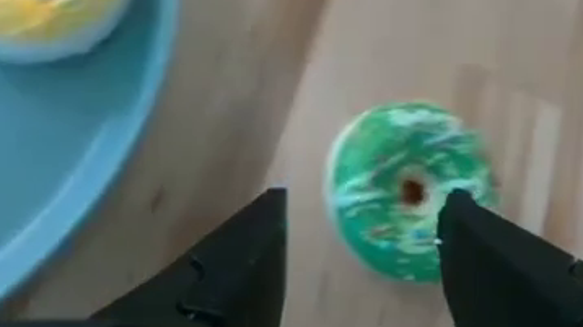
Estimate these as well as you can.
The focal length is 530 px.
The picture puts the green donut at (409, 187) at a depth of 13.9cm.
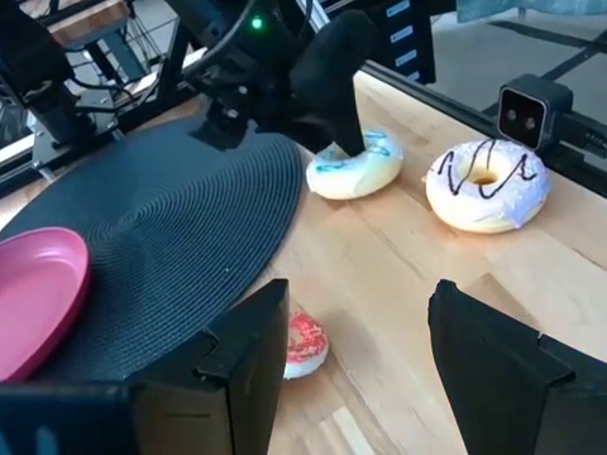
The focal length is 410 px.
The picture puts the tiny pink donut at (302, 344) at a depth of 25.1cm.
